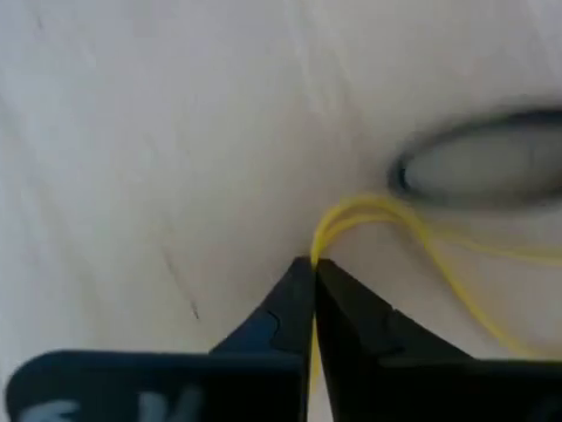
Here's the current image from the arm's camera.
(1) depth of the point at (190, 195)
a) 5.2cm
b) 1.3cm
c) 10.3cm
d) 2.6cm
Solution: c
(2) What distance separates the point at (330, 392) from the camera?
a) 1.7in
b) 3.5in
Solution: b
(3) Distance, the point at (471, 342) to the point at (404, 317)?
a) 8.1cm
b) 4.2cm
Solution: b
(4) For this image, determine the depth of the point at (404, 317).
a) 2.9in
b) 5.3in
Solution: a
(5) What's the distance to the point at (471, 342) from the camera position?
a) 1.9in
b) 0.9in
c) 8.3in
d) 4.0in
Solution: d
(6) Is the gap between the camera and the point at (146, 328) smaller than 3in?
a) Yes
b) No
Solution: b
